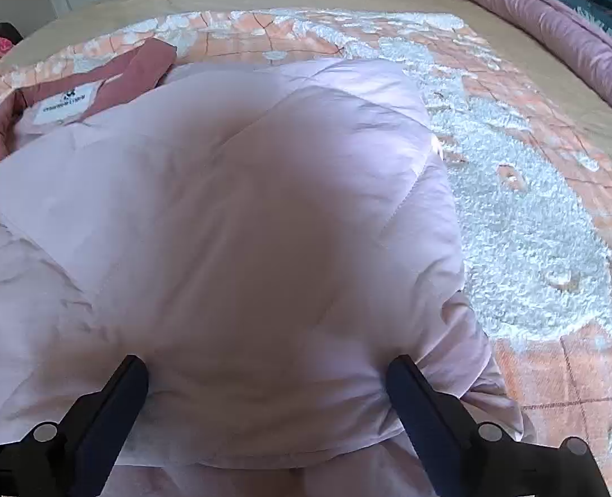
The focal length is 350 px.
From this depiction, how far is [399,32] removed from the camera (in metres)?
0.365

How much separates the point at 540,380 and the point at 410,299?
0.281 feet

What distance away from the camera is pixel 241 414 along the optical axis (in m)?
0.094

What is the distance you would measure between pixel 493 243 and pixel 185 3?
2.408 ft

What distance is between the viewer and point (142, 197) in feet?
0.405

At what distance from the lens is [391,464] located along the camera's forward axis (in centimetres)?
8.5

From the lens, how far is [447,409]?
7.7 centimetres

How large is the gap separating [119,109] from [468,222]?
0.202 m

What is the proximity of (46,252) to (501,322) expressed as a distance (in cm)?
20.7

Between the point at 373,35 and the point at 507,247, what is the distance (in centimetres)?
31.1

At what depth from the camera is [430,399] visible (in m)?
0.081

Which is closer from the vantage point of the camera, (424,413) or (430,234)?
(424,413)

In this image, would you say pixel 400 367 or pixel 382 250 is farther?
pixel 382 250

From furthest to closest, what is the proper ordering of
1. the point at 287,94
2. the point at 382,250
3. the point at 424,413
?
1. the point at 287,94
2. the point at 382,250
3. the point at 424,413

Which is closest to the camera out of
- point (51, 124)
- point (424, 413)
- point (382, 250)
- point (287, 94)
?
point (424, 413)

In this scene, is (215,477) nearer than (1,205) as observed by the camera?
Yes

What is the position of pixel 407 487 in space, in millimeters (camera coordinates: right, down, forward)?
(32, 67, 79)

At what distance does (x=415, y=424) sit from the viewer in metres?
0.082

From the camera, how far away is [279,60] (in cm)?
30.9

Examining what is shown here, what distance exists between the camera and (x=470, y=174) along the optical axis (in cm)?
20.3

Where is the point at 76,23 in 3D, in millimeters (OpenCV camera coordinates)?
(-615, -656, 654)

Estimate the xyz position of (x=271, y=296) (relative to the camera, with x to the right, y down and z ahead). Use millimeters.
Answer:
(-11, 15, 107)
